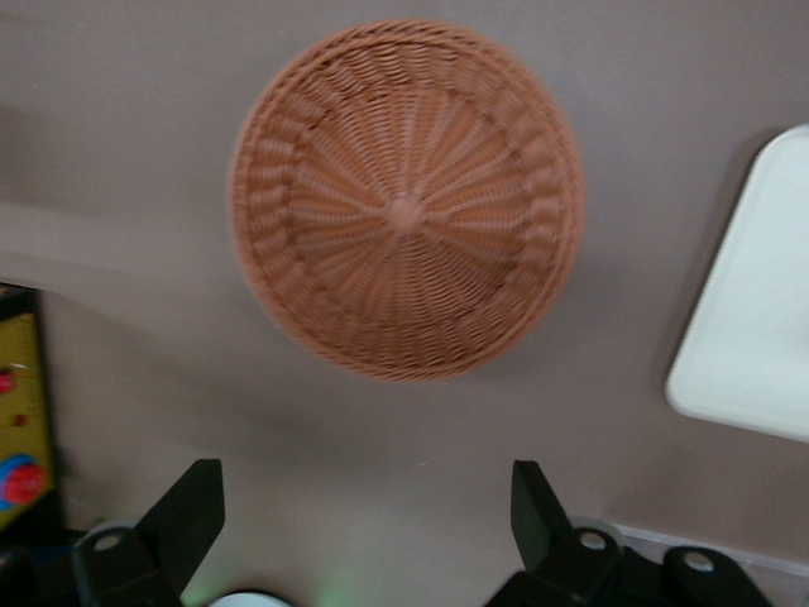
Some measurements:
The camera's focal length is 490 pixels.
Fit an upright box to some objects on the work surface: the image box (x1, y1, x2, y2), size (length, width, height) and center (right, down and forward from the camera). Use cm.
1. brown wicker basket: [231, 20, 583, 379], [28.3, 28.0, 5.3], [0.0, -7.9, 43.0] cm

